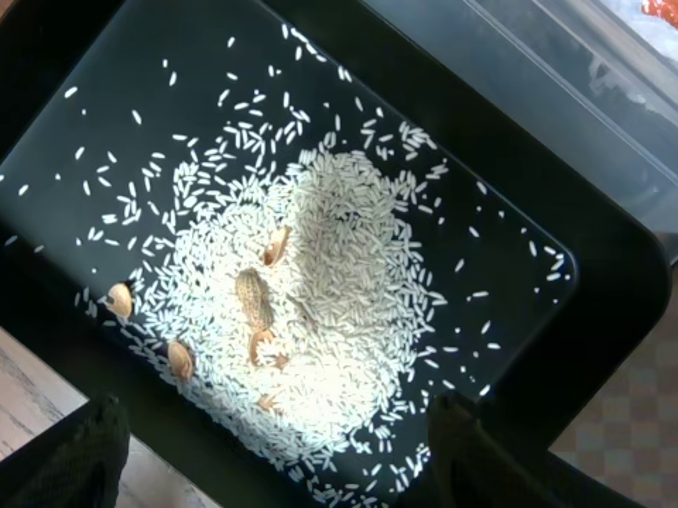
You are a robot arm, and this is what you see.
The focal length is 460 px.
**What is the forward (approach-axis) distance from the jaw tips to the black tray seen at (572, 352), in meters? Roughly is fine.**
approximately 0.08m

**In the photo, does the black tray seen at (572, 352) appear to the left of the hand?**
no

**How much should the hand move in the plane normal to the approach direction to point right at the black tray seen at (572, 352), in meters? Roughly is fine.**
0.13m to the right, 0.05m down

